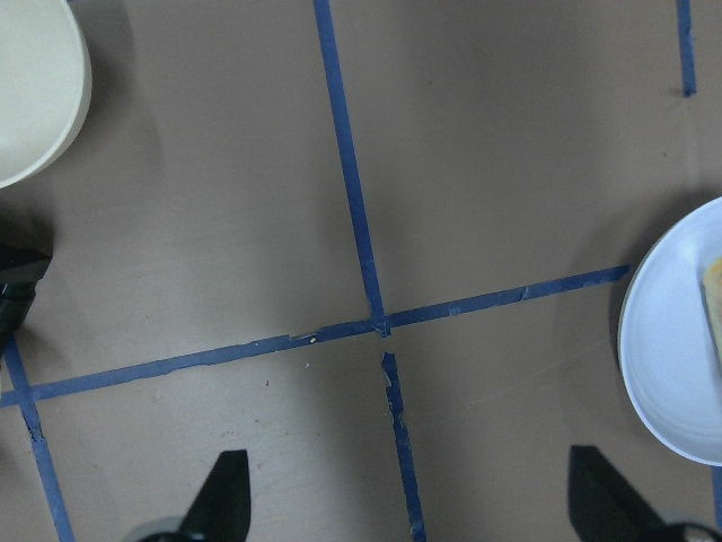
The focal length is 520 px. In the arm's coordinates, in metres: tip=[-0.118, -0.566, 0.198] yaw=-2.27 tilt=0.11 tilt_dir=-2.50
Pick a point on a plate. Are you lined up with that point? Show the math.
Plate: pixel (668, 358)
Going straight down, the gripper lands at: (352, 320)
Error right in the image ≈ 0.231 m
Error up in the image ≈ -0.037 m
Image right, in the arm's axes = (cos(yaw), sin(yaw)) = (cos(-2.27), sin(-2.27)) = (-0.644, -0.765)
Image up, in the arm's axes = (-sin(yaw), cos(yaw)) = (0.765, -0.644)
Move = error right × image right + error up × image up = 0.231 × (-0.644, -0.765) + (-0.037) × (0.765, -0.644) = (-0.177, -0.153) m
New position = tip + move = (-0.118, -0.566) + (-0.177, -0.153) = (-0.295, -0.719) m
Length of the move = √((-0.177)² + (-0.153)²) = 0.234 m
Lined up (within 0.02 m)? 0.234 ≥ 0.02, so no
